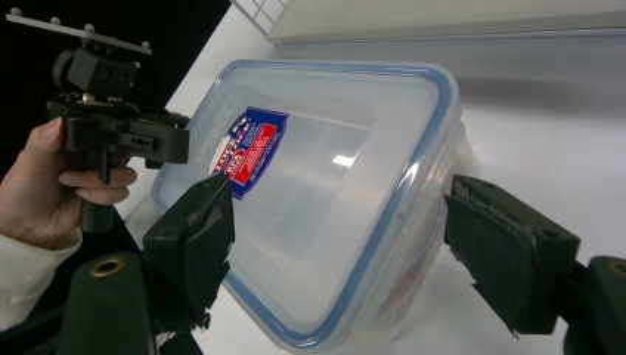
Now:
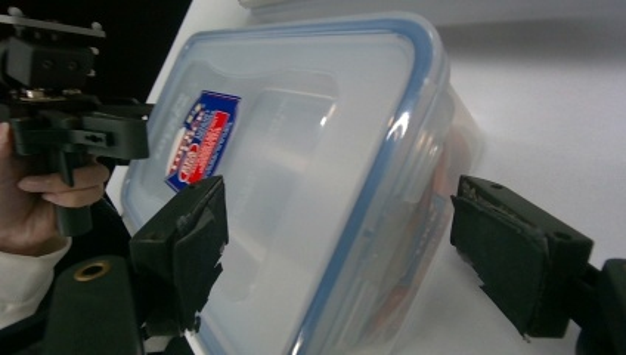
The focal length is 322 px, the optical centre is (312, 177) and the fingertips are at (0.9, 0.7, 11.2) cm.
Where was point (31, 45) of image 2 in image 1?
[97, 56]
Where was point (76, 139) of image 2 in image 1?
[122, 141]
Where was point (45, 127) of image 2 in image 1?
[94, 128]
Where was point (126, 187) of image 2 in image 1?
[157, 186]
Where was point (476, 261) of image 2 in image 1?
[468, 259]
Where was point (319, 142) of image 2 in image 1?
[358, 155]
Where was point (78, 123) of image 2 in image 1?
[126, 127]
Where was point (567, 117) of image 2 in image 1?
[542, 153]
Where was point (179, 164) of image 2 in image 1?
[224, 165]
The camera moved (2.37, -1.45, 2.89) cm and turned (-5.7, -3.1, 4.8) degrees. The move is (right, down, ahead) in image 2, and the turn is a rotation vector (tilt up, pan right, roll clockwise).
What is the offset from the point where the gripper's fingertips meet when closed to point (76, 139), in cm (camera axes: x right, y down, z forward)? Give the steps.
In image 1: (122, 141)
Lens distortion: small
Corrected for the turn = (122, 141) rotated by (5.7, 3.1, -4.8) degrees = (139, 125)
Parallax in x = 139 - 76 = 63 px
Pixels from centre = 139 - 312 = -173 px
Depth = (focal length · move right - pixels from centre · move ahead) / parallax = (322 · 2.37 - (-173) · 2.89) / 63 = (763.14 - (-499.97)) / 63 = 1263.11 / 63 = 20.0 cm
Right of the camera ≈ -14.9 cm
Down from the camera ≈ -2.3 cm
Offset = (right, down, depth) - fingertips = (-14.9, -2.3, 20.0) - (0.9, 0.7, 11.2) = (-15.8, -3.0, 8.8) cm
Would the fingertips close on that exact spot? no
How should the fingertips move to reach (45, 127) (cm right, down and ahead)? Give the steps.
In image 1: (94, 128)
Lens distortion: small
Corrected for the turn = (94, 128) rotated by (5.7, 3.1, -4.8) degrees = (111, 115)
Parallax in x = 111 - 45 = 66 px
Pixels from centre = 111 - 312 = -201 px
Depth = (focal length · move right - pixels from centre · move ahead) / parallax = (322 · 2.37 - (-201) · 2.89) / 66 = (763.14 - (-580.89)) / 66 = 1344.03 / 66 = 20.4 cm
Right of the camera ≈ -17.2 cm
Down from the camera ≈ -3.1 cm
Offset = (right, down, depth) - fingertips = (-17.2, -3.1, 20.4) - (0.9, 0.7, 11.2) = (-18.1, -3.8, 9.2) cm
Would the fingertips close on that exact spot? no
